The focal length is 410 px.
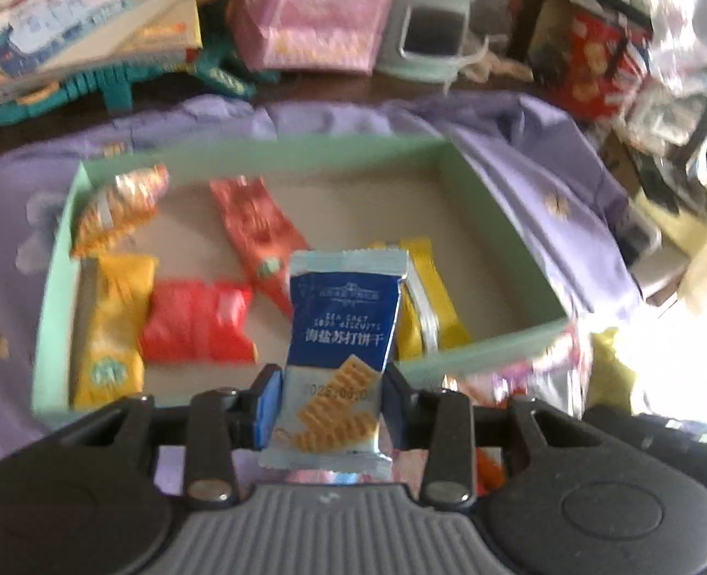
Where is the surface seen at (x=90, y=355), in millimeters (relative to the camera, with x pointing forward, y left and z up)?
(239, 184, -50)

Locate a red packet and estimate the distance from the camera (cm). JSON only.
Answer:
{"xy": [195, 329], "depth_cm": 25.3}

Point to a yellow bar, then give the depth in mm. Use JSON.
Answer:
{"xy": [424, 301], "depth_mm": 310}

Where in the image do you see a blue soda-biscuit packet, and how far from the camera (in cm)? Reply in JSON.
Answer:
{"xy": [343, 329], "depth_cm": 14.0}

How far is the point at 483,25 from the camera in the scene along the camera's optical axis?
0.816 m

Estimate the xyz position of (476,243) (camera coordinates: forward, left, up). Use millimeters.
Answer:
(387, -122, 43)

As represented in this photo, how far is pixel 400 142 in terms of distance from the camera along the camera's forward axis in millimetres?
394

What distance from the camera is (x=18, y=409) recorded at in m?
0.208

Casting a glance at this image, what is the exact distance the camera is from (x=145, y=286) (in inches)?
11.13

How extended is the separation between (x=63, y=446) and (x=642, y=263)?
677 millimetres

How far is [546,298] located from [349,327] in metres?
0.232

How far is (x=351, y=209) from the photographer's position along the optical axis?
391 mm

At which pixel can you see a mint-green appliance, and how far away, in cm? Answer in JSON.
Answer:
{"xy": [433, 18], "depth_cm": 52.5}

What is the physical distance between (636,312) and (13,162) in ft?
2.557

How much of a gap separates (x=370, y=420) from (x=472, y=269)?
0.889ft

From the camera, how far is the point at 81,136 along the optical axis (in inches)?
15.17

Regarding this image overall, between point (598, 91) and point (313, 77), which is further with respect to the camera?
point (598, 91)

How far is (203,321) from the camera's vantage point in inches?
10.15

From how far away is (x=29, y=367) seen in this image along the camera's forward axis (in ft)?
0.754

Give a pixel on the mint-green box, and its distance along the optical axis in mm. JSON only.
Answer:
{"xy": [503, 263], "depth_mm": 356}

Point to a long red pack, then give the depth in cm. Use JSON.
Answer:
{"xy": [258, 231], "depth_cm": 34.0}

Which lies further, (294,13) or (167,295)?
(294,13)

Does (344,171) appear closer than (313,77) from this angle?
Yes
